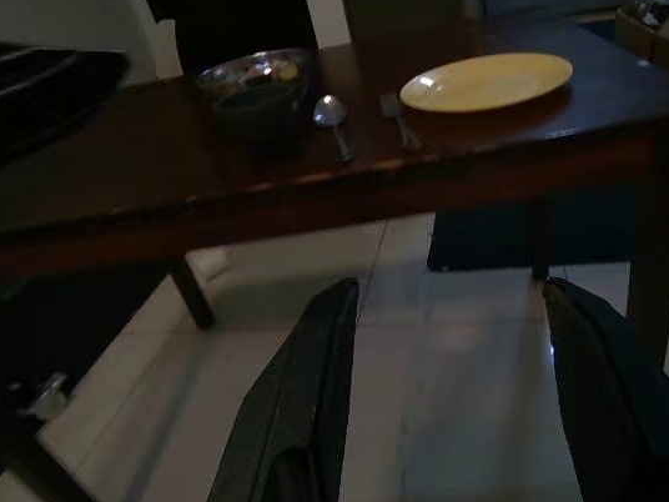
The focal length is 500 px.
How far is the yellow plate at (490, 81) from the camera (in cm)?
58.0
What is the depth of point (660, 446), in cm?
6.7
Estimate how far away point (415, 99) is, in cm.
60.2
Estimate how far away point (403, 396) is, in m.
1.046
